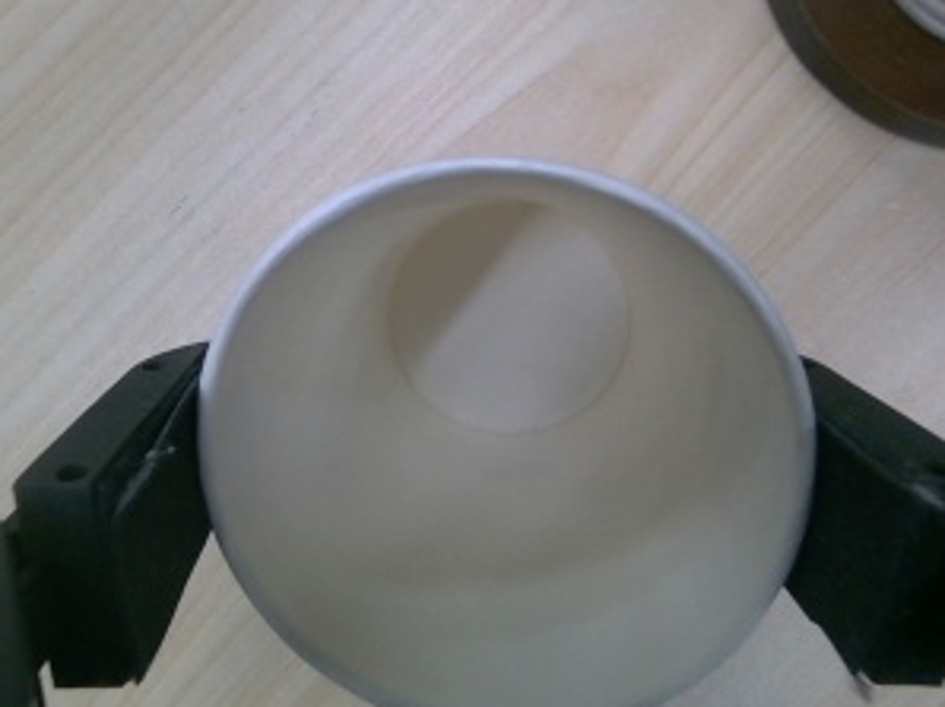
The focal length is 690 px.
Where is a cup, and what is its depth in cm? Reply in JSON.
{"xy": [508, 429], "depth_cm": 13.3}
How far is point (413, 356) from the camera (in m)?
0.135
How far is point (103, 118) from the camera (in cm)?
16.7
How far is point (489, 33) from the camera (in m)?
0.162
